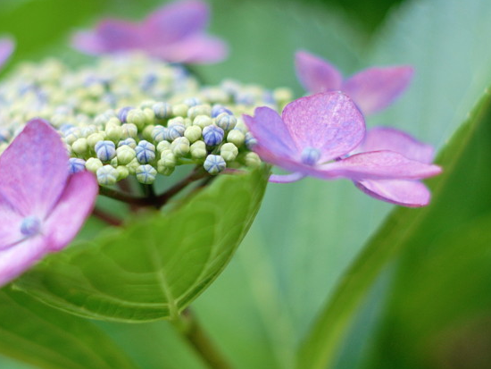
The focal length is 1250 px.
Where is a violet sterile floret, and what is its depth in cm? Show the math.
Location: (341, 147)
Edges: (244, 116), (434, 175)
Size in the image = √((434 - 244)² + (175 - 116)²) = 199 px
True size ≈ 2.7 cm
Depth = focal length · true size / size in the image = 1250 · 2.7 / 199 = 17.0 cm
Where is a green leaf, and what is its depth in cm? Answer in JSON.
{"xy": [438, 99], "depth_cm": 21.3}
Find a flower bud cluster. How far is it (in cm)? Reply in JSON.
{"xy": [114, 119], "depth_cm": 17.6}
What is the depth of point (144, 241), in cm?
15.5
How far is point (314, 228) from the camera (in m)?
0.232
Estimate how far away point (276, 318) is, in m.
0.234
